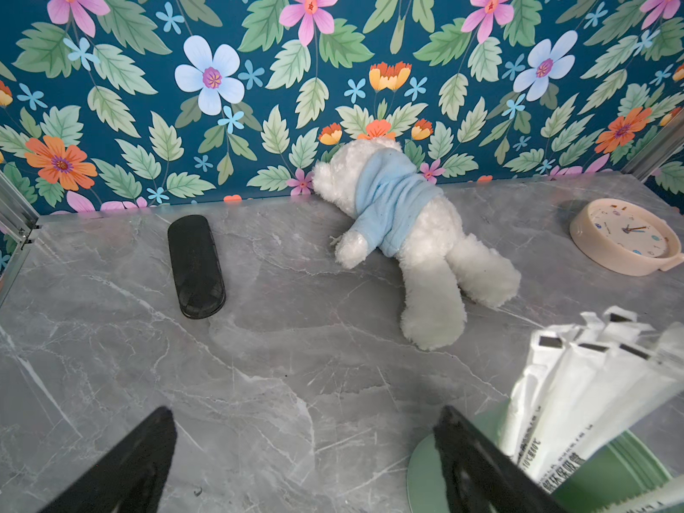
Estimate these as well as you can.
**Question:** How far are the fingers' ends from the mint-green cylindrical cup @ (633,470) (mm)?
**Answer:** From the end effector fingertips to the mint-green cylindrical cup @ (633,470) it is 220 mm.

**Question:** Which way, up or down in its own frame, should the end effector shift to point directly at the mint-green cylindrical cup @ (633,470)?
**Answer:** In the tool frame, the vertical direction toward the mint-green cylindrical cup @ (633,470) is down.

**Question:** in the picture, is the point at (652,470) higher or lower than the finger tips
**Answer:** In the picture, the point at (652,470) appears lower than the finger tips.

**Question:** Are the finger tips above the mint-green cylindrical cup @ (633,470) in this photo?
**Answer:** Yes.

